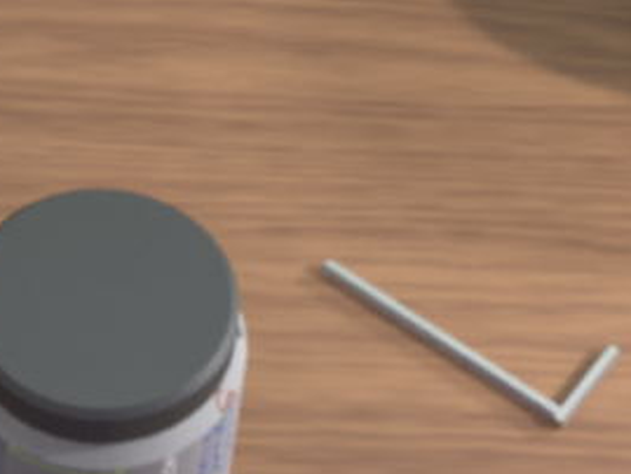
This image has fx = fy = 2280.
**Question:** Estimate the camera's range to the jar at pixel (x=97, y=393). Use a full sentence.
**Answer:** From the lens, the jar at pixel (x=97, y=393) is about 528 millimetres away.

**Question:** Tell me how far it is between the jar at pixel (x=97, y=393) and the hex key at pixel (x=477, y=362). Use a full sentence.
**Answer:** Taking depth into account, the jar at pixel (x=97, y=393) and the hex key at pixel (x=477, y=362) are 158 millimetres apart.

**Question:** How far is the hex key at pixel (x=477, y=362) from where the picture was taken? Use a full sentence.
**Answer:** The hex key at pixel (x=477, y=362) lies at roughly 653 millimetres from the camera.

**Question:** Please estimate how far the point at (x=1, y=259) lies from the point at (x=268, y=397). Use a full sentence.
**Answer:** Between the point at (x=1, y=259) and the point at (x=268, y=397), the distance is 123 millimetres.

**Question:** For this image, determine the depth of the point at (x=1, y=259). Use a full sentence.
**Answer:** From the viewpoint of this photo, the point at (x=1, y=259) is 546 millimetres away.

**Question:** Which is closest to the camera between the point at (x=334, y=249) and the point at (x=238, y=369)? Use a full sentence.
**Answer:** Of the point at (x=334, y=249) and the point at (x=238, y=369), the shallower in depth is the point at (x=238, y=369).

